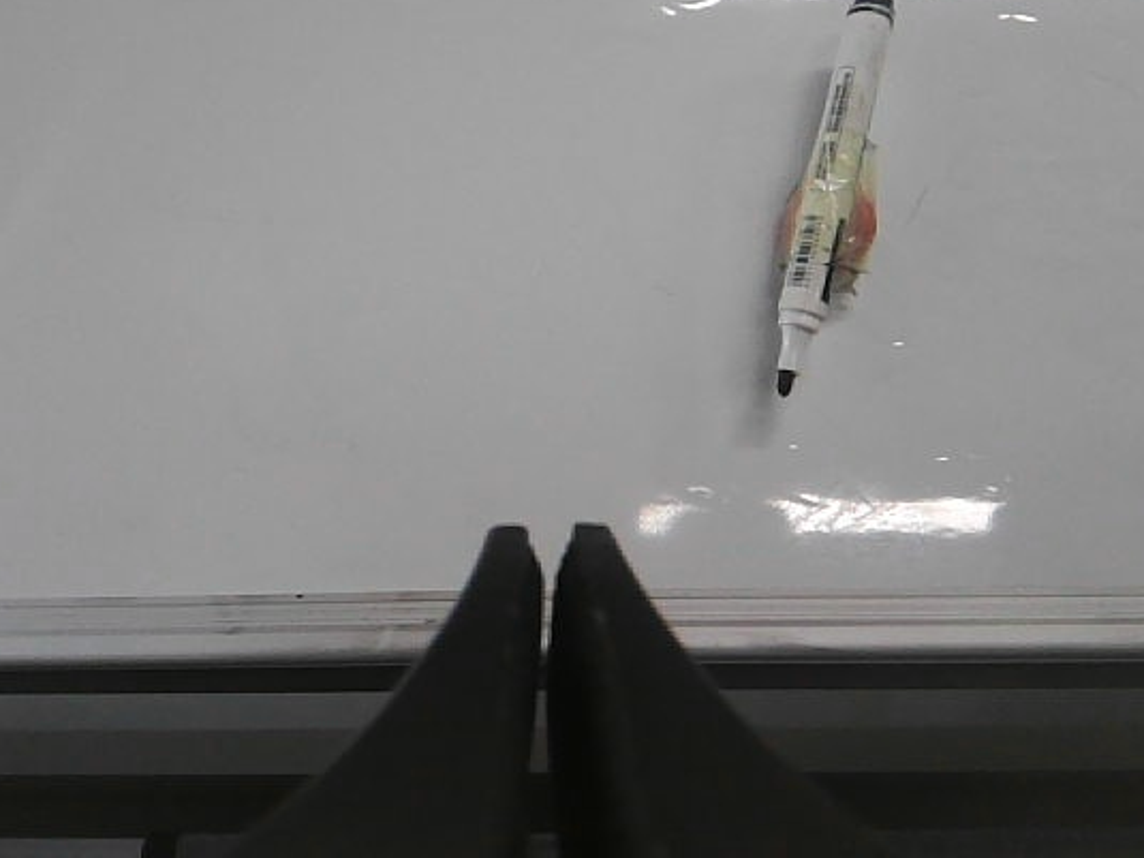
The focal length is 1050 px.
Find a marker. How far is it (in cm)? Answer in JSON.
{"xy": [830, 215], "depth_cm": 32.9}
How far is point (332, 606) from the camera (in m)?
0.321
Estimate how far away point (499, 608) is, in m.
0.092
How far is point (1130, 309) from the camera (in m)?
0.344
